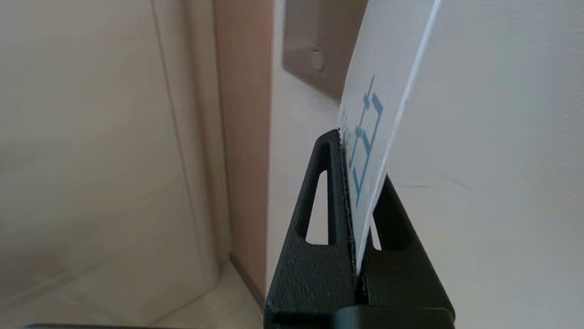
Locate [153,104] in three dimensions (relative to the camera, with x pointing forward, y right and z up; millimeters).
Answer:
(553, -218, 94)

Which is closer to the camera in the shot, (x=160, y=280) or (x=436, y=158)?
(x=436, y=158)

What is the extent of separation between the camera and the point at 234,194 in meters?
0.808

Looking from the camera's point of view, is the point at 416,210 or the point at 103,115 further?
the point at 103,115

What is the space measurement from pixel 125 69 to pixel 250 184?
320 millimetres

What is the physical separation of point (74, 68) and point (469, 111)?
0.488 metres

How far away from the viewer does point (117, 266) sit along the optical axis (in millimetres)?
705

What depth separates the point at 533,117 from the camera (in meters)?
0.138

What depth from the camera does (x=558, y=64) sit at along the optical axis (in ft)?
0.403

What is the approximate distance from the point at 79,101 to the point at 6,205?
0.614ft

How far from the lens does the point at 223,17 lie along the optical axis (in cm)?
53.6

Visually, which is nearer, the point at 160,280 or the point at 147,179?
the point at 147,179

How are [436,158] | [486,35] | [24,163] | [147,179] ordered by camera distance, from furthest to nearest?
1. [147,179]
2. [24,163]
3. [436,158]
4. [486,35]

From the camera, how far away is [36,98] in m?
0.455

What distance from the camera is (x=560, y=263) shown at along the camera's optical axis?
15.7 cm

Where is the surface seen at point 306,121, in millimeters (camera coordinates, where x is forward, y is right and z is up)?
(264, 12, 33)

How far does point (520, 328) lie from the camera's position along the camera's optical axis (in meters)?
0.192

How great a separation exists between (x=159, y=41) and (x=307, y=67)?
0.364 meters

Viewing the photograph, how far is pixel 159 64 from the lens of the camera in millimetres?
526

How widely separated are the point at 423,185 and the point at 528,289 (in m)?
0.076

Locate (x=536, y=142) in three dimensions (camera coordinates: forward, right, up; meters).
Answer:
(0.141, 0.105, 0.009)

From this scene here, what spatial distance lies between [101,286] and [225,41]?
0.546m

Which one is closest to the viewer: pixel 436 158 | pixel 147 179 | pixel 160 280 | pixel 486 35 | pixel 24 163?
pixel 486 35
